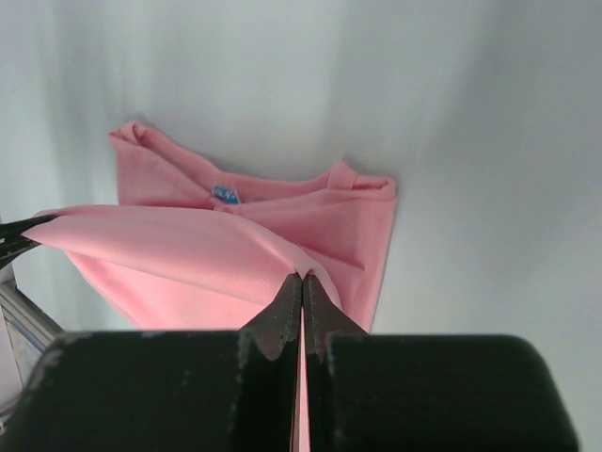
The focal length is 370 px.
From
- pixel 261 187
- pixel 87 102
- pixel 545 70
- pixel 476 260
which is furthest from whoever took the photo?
pixel 87 102

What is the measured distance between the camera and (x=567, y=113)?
147 millimetres

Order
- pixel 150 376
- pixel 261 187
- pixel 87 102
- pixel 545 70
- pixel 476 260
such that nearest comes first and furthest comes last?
pixel 150 376, pixel 545 70, pixel 476 260, pixel 261 187, pixel 87 102

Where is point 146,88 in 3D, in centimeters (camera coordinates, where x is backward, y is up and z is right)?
(-28.1, 10.8, -12.5)

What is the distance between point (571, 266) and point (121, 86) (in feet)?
1.083

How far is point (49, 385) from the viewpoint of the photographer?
3.9cm

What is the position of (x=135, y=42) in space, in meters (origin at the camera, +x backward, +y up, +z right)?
(-0.270, 0.137, -0.129)

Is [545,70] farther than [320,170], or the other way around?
[320,170]

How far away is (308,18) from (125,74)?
0.581ft

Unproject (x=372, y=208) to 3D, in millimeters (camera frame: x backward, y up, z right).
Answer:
(-206, 11, 35)

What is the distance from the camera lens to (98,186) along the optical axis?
0.369m

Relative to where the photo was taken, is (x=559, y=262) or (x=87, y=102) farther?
(x=87, y=102)

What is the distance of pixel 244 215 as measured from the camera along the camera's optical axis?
0.255m

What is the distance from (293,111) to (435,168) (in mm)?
89

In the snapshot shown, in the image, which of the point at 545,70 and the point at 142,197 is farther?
the point at 142,197

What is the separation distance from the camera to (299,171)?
0.228 meters

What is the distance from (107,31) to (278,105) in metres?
0.174

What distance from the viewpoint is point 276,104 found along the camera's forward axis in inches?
8.69

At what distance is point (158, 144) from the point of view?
289 millimetres

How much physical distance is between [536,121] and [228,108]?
176 mm

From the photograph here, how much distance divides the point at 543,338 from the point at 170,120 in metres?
0.276

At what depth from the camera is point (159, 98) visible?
27.6 cm

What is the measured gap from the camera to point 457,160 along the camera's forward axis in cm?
17.6
